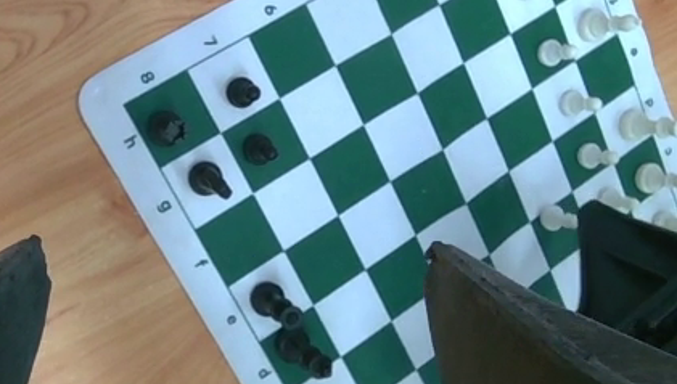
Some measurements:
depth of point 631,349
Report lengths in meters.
0.098 meters.
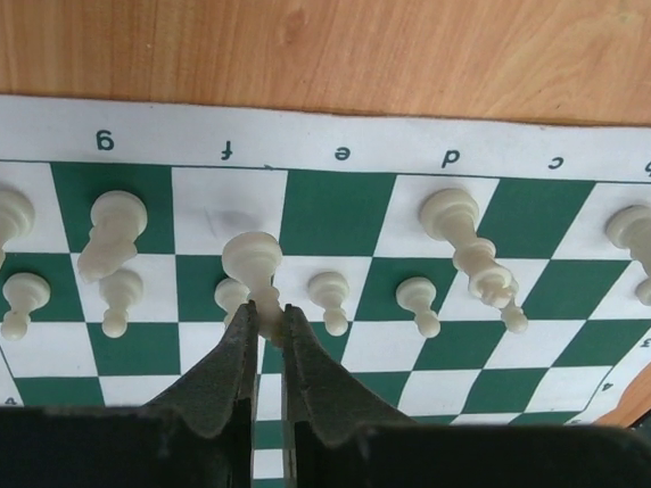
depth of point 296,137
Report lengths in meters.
0.153 meters.
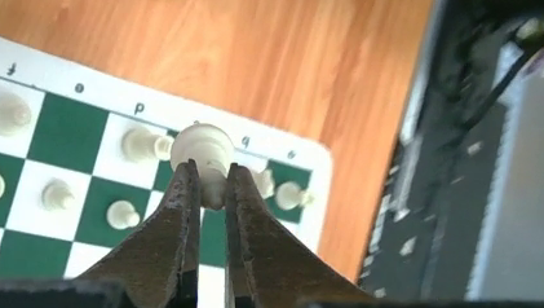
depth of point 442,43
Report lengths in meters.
0.459 meters.
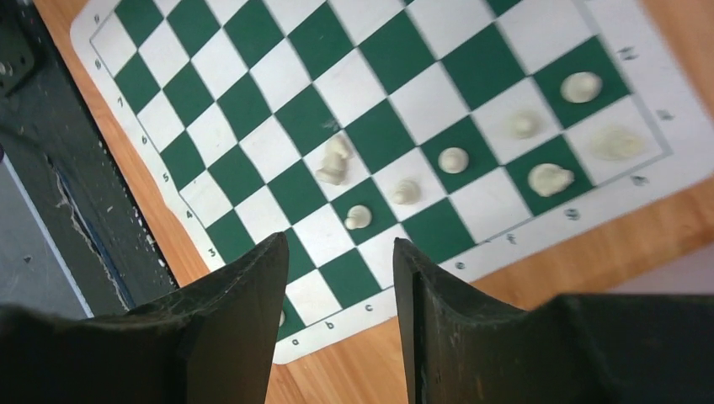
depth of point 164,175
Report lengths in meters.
0.302 meters.
